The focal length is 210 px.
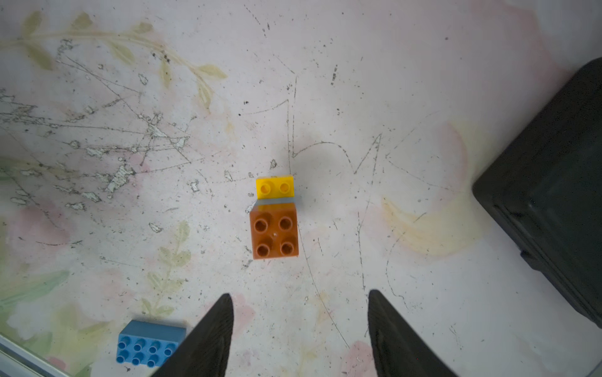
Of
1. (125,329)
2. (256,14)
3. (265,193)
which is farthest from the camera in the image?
(125,329)

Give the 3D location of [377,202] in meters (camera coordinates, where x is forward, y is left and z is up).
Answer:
(0.245, -0.092, -0.019)

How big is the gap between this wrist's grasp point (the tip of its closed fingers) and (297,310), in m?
0.187

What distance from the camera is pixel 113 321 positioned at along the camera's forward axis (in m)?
0.246

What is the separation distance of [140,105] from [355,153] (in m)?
0.231

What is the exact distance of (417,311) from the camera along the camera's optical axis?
0.267 metres

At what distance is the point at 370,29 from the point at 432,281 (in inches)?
11.07

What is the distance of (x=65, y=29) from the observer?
0.204 metres

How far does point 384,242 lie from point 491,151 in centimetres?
15.6

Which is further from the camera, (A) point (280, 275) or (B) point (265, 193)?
(A) point (280, 275)

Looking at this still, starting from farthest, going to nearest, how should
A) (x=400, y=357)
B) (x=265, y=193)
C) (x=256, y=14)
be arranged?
(x=256, y=14), (x=265, y=193), (x=400, y=357)

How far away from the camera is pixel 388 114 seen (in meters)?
0.232

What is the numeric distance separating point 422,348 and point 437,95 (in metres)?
0.247

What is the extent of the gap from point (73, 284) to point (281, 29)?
0.346 m

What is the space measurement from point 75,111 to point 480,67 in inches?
16.93

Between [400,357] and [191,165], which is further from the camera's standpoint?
[191,165]

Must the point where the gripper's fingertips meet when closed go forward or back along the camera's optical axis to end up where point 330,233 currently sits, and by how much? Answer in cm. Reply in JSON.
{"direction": "forward", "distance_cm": 15.2}

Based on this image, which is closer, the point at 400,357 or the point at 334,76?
the point at 400,357

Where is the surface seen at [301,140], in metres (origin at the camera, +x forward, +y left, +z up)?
(0.231, -0.004, 0.045)

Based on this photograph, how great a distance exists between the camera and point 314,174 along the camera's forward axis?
0.236 metres

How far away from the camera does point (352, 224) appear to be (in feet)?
0.811

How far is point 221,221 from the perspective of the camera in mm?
238

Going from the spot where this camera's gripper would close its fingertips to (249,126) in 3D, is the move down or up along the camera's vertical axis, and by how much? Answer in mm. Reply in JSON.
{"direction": "up", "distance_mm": 109}

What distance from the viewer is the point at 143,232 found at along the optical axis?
0.769 feet

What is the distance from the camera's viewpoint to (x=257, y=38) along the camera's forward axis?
0.705ft

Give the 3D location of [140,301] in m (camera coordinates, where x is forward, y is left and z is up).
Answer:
(0.245, 0.183, -0.125)

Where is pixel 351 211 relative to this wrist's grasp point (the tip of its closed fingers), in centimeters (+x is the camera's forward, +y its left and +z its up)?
(15.0, -6.2, 2.3)
